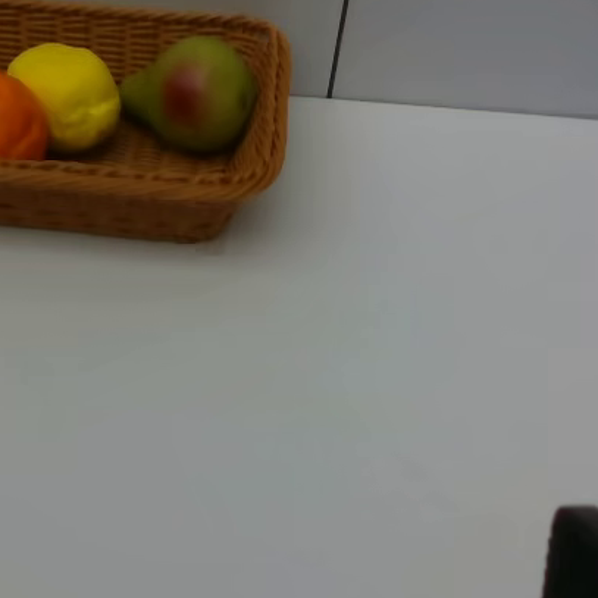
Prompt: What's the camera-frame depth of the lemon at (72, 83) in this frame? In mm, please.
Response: 548 millimetres

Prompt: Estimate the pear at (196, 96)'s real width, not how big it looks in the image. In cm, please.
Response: 6.9 centimetres

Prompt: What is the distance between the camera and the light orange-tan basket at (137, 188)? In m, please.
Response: 0.471 metres

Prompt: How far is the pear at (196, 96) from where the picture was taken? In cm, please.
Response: 54.3 centimetres

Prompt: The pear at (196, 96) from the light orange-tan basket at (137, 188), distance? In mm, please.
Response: 104 millimetres

